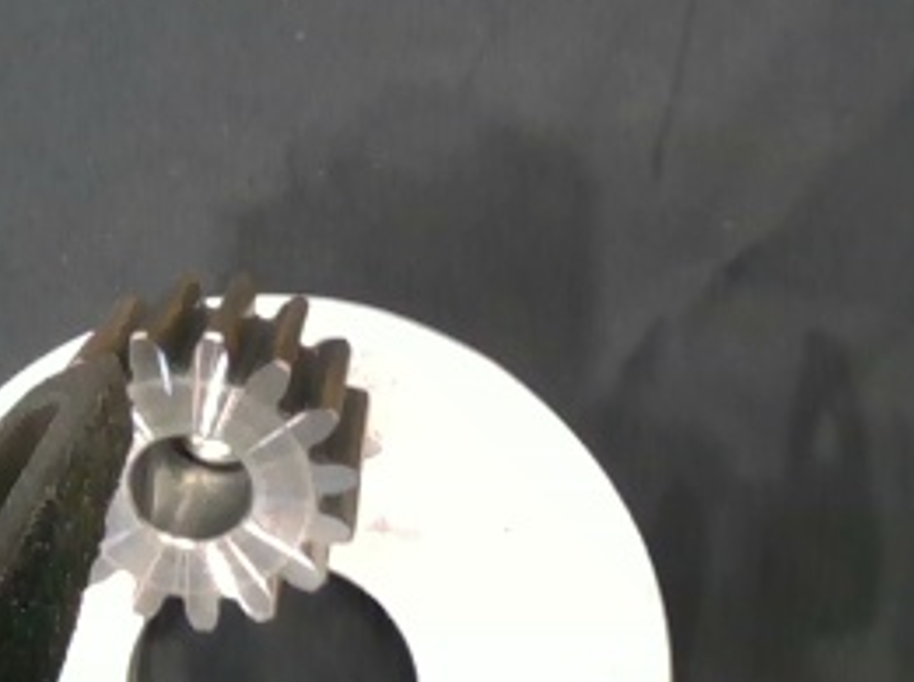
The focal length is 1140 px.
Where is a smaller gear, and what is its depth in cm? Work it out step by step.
Location: (232, 505)
Endpoints: (223, 297), (232, 598)
Size in the image = √((232 - 223)² + (598 - 297)²) = 301 px
Physical size ≈ 3.9 cm
Distance from the camera = focal length · physical size / size in the image = 1140 · 3.9 / 301 = 14.8 cm
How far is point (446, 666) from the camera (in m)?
0.198
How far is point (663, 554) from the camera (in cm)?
20.0
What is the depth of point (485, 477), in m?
0.192
